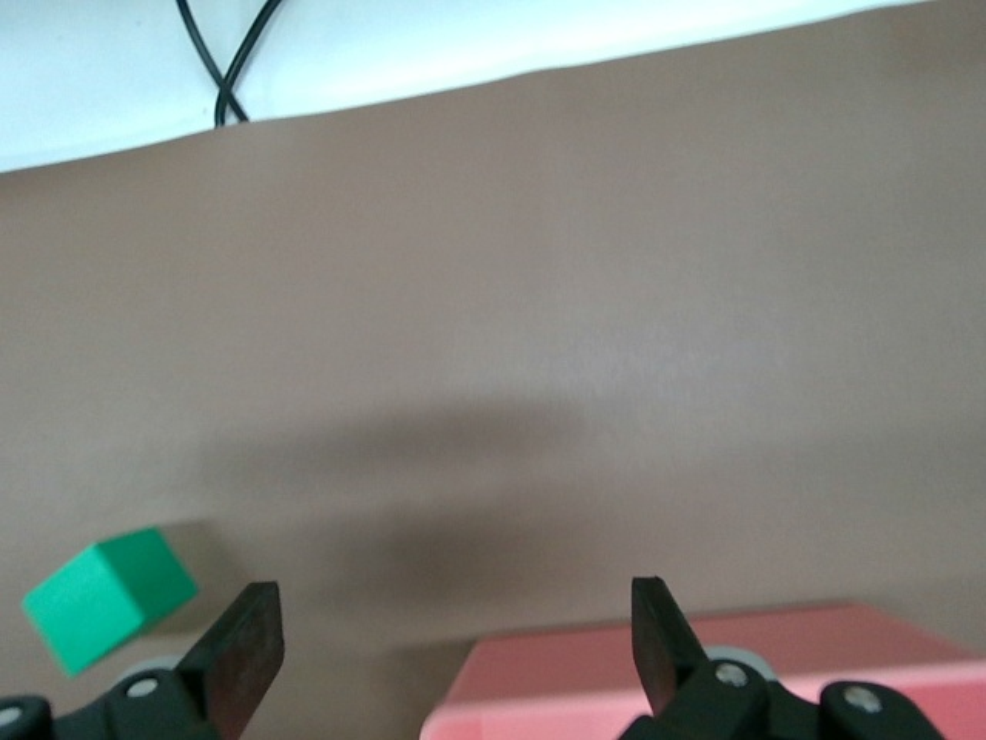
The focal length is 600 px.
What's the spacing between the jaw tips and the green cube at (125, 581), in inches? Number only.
9.4

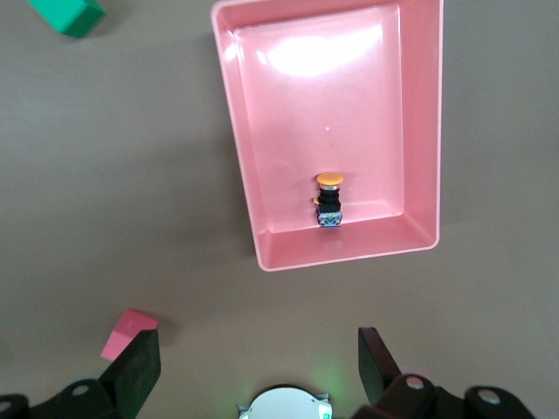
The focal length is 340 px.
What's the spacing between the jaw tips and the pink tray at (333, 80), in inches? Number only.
15.5

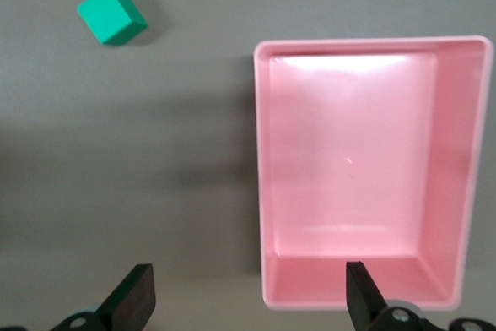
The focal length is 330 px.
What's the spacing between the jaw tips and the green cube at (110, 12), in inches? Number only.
14.0

